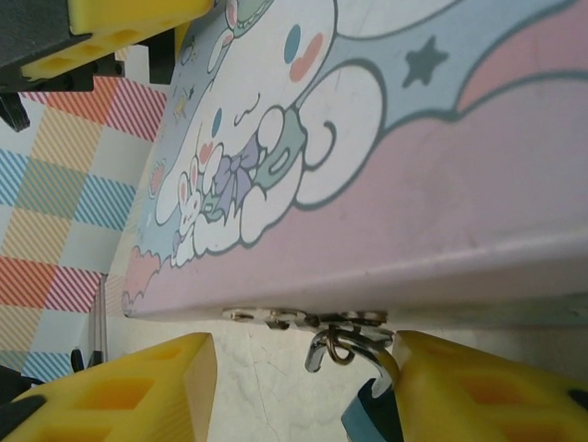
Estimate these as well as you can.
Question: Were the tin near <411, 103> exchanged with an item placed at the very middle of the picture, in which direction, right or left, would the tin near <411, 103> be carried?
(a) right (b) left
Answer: b

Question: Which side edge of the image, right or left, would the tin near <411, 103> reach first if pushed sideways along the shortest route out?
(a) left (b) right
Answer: b

